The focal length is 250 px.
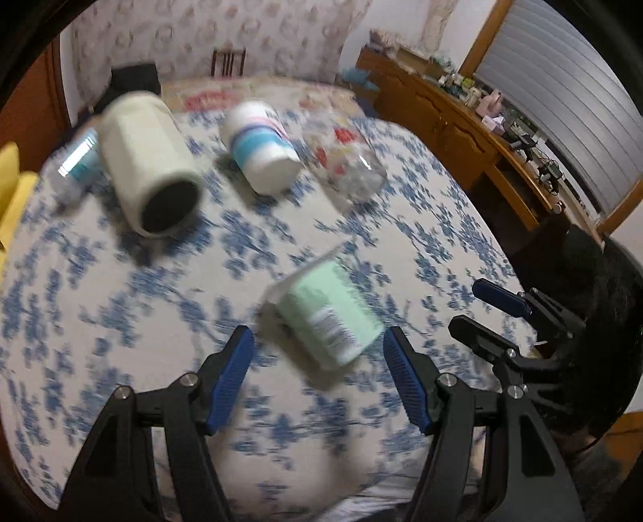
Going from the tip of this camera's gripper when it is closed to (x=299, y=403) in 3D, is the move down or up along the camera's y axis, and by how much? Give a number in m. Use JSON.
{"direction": "down", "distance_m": 0.057}

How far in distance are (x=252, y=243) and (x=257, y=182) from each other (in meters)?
0.056

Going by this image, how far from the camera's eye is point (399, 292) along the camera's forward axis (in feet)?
0.709

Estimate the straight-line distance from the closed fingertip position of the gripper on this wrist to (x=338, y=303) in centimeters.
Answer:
1.9

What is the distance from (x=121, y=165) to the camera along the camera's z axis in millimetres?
128

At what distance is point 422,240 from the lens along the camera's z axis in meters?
0.261

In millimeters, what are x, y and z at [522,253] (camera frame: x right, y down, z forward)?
(738, -47, 674)

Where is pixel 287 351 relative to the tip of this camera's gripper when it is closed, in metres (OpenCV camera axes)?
(-0.022, 0.024, 0.034)

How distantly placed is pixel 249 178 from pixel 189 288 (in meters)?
0.107

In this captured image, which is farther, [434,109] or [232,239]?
[434,109]

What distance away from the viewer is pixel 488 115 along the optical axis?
1016 mm

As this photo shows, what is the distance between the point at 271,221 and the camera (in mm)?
216

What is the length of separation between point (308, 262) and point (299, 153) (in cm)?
15.7

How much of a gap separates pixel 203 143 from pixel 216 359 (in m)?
0.268

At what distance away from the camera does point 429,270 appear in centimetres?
24.0

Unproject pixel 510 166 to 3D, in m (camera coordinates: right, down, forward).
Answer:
(1.013, -0.536, 0.937)

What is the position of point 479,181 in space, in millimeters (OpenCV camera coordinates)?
(851, -456, 1058)

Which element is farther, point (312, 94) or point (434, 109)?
point (434, 109)

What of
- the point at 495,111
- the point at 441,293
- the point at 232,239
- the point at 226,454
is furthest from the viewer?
the point at 495,111

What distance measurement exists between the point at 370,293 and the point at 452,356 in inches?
4.02

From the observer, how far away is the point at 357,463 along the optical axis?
0.132 metres

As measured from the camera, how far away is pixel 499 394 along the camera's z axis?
2.52 inches

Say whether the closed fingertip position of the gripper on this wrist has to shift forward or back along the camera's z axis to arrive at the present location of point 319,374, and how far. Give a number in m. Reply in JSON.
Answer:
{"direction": "forward", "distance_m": 0.031}

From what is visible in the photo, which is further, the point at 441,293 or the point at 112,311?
the point at 441,293

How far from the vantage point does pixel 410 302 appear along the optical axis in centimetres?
21.3

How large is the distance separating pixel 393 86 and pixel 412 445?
76.34 inches

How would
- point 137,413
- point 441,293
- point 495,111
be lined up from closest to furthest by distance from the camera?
1. point 137,413
2. point 441,293
3. point 495,111
